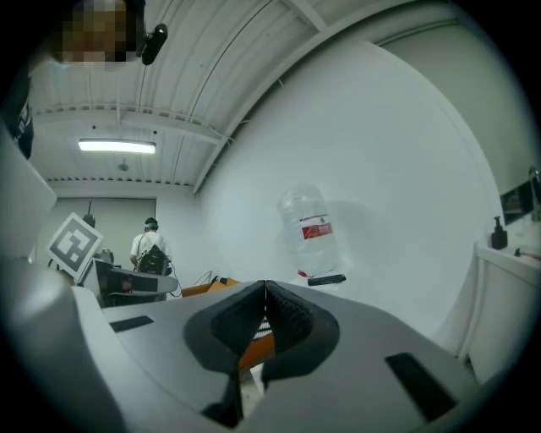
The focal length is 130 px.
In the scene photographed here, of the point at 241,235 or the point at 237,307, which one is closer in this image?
the point at 237,307

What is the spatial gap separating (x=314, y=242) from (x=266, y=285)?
1.758 ft

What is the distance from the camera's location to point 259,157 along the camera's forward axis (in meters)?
1.285

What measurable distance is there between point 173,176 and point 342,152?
114.76 inches

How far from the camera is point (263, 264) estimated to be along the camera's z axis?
1.227 m

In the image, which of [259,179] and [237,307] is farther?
[259,179]

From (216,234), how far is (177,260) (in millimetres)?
1095

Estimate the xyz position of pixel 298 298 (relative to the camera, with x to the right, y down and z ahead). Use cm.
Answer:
(1.8, 5.4, 7.4)

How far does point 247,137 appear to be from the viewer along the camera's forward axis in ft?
4.785

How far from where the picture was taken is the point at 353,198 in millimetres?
660

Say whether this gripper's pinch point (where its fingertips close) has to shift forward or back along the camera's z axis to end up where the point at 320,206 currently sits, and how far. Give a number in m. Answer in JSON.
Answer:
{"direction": "forward", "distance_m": 0.542}

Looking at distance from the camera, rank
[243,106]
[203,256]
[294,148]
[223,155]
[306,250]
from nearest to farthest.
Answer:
[306,250], [294,148], [243,106], [223,155], [203,256]

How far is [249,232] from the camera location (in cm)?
140.2

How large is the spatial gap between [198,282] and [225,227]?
1.418 meters

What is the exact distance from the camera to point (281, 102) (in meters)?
1.043

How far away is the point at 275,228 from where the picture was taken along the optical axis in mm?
1126

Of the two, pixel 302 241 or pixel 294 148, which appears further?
pixel 294 148

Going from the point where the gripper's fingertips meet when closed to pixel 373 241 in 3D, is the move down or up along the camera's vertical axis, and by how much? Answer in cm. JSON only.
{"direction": "down", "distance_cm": 8.8}

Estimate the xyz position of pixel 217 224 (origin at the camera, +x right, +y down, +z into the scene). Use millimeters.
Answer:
(-898, 153, 2058)

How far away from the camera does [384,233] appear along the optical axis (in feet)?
1.770

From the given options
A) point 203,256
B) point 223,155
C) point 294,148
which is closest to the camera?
point 294,148

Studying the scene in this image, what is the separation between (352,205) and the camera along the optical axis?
0.664 metres

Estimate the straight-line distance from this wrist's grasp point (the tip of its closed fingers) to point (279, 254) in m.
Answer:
1.022

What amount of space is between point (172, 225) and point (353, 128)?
3244 mm

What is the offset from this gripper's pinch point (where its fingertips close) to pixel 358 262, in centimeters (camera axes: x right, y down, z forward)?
(51.2, 21.8, 51.9)

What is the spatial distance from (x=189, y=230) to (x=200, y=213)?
0.455 meters

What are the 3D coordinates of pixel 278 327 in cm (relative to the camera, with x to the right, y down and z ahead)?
(0.6, 8.9, 8.2)
